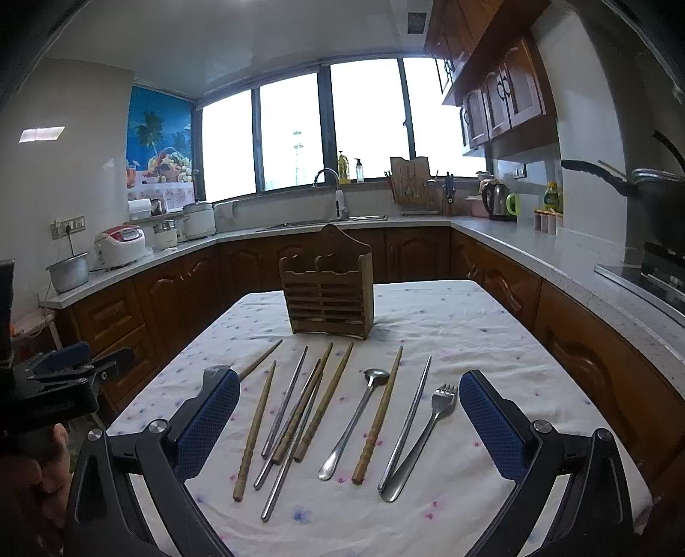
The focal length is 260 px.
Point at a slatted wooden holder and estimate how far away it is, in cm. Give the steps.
Location: (329, 296)
Edge pixels: (325, 226), (327, 332)
Size in the image = sqrt((327 - 325)^2 + (332 - 226)^2) = 106 px
True size ≈ 18.9 cm
Distance from the camera = focal length * true size / size in the image = 260 * 18.9 / 106 = 46.4 cm
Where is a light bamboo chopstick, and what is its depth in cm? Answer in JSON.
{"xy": [364, 457], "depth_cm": 21.7}
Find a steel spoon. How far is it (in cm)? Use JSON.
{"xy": [376, 378], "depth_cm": 32.6}
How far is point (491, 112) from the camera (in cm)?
100.4
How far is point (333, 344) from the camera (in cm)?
42.9
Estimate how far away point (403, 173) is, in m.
1.628
